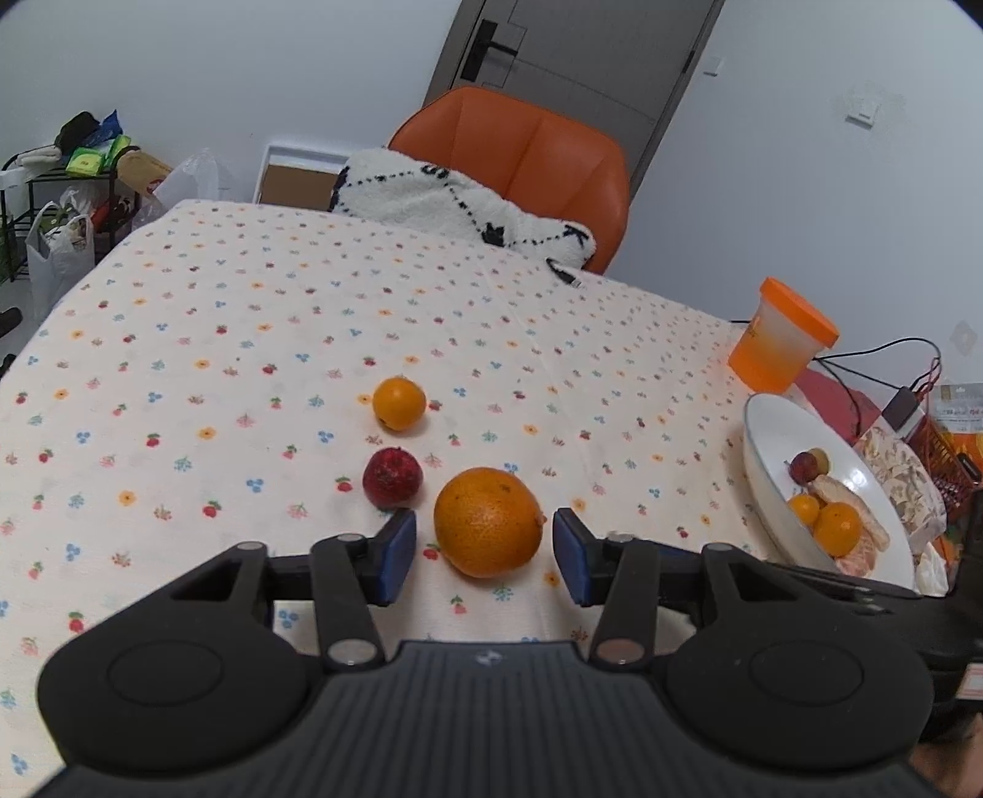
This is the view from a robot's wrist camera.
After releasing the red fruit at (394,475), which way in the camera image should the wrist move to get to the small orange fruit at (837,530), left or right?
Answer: Right.
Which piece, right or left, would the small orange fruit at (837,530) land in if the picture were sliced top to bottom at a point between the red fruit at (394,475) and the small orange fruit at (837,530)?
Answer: Right.
